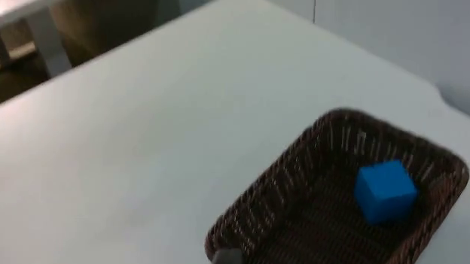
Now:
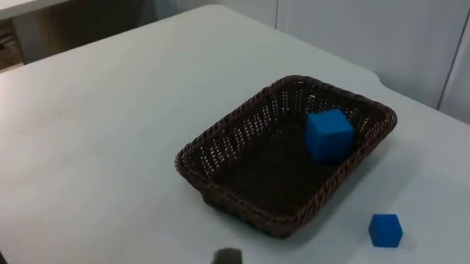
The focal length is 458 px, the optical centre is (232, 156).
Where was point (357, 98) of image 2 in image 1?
[419, 142]
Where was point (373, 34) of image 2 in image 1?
[434, 42]
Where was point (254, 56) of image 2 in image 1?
[290, 65]
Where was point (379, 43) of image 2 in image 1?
[440, 52]
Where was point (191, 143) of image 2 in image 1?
[224, 216]
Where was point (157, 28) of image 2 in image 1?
[179, 30]
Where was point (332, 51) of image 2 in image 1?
[382, 55]
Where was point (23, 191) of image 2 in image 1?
out of view
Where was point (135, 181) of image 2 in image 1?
[161, 250]
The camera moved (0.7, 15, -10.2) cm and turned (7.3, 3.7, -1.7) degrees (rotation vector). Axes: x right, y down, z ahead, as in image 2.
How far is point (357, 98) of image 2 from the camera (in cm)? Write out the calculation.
Match in image 1: (419, 142)
Lens distortion: small
Corrected for the turn = (419, 142) rotated by (-7.3, -3.7, 1.7) degrees = (386, 205)
Disparity in y = 205 - 98 = 107 px
Pixels from centre = 205 - 156 = 49 px
Depth = (focal length * move down - pixels from centre * move ahead) / disparity = (458 * 15 - 49 * (-10.2)) / 107 = (6870 - (-499.8)) / 107 = 7369.8 / 107 = 68.9 cm
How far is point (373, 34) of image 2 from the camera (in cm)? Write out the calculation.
Match in image 1: (434, 42)
Lens distortion: small
Corrected for the turn = (434, 42) rotated by (-7.3, -3.7, 1.7) degrees = (398, 110)
Disparity in y = 110 - 34 = 76 px
Pixels from centre = 110 - 156 = -46 px
Depth = (focal length * move down - pixels from centre * move ahead) / disparity = (458 * 15 - (-46) * (-10.2)) / 76 = (6870 - 469.2) / 76 = 6400.8 / 76 = 84.2 cm
